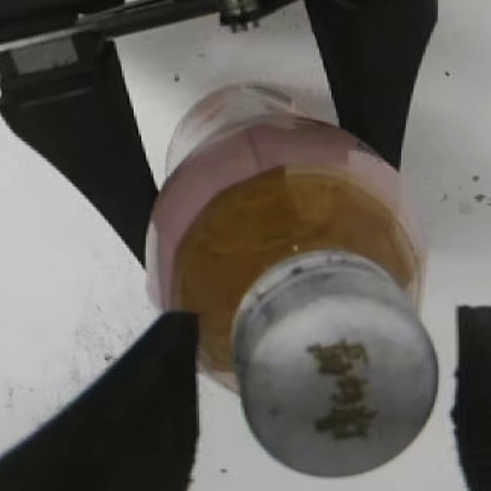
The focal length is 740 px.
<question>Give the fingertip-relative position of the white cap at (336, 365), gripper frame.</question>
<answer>Head 0 millimeters right, 8 millimeters up and 11 millimeters back.</answer>
